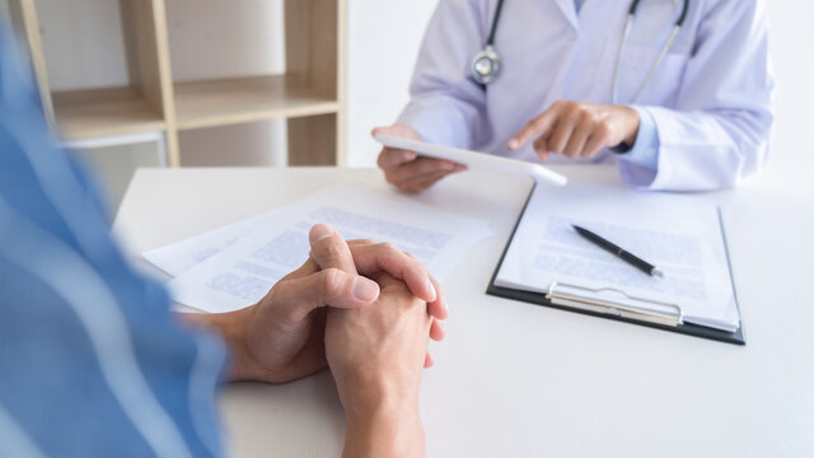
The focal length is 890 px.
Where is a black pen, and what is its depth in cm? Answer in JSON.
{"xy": [620, 252], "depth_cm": 85.2}
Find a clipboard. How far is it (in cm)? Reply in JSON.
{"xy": [616, 308], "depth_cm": 77.3}
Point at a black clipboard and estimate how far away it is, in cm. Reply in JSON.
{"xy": [672, 328], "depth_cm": 75.6}
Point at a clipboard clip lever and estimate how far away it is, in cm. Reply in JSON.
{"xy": [614, 304], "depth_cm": 77.1}
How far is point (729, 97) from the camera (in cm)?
112.1
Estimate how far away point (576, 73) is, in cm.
123.6
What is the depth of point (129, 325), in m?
0.371
